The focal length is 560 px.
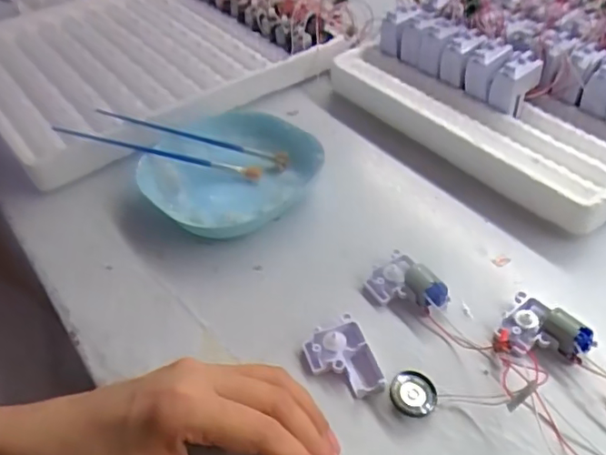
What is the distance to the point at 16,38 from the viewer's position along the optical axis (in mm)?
634

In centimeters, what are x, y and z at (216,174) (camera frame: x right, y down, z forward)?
(-7.0, -4.3, 46.2)

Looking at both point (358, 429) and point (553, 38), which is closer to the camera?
point (358, 429)

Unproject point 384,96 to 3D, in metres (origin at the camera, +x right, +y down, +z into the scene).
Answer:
(0.071, -0.113, 0.487)

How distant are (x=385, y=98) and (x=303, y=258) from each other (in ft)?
0.579

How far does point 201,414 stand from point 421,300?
157 millimetres

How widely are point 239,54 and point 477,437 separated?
1.419 ft

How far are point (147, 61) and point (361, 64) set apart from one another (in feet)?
0.721

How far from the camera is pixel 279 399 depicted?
0.907ft

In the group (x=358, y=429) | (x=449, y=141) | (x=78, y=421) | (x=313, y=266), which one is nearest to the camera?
(x=78, y=421)

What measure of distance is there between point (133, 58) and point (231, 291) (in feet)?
1.075

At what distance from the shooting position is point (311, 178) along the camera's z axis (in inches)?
17.32

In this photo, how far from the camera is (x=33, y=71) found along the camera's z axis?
586mm

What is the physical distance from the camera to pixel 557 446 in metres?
0.288

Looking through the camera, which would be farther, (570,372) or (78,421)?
(570,372)

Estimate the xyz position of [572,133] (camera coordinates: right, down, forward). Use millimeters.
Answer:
(216, -75, 439)

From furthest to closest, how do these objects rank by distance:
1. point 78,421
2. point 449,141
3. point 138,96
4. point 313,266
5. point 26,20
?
point 26,20 > point 138,96 > point 449,141 > point 313,266 > point 78,421

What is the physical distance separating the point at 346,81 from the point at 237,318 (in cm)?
27.3

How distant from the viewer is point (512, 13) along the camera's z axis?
511 millimetres

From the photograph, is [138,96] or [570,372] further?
[138,96]

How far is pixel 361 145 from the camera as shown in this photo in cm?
49.5

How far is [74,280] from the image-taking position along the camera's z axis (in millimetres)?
399

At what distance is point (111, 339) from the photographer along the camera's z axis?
36.1 cm
